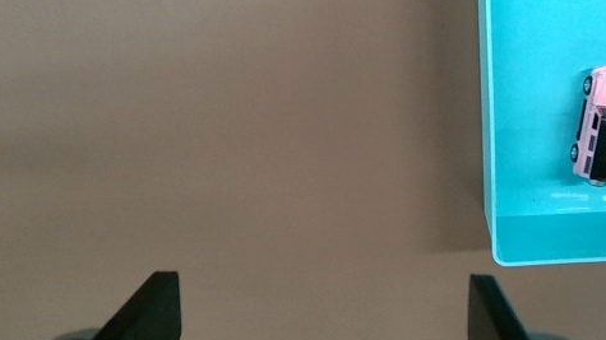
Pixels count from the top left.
In the photo, the toy at (604, 149) is found to the right of the gripper.
Ignoring sideways offset, the toy at (604, 149) is ahead of the fingertips along the tool axis by 35.4 centimeters.
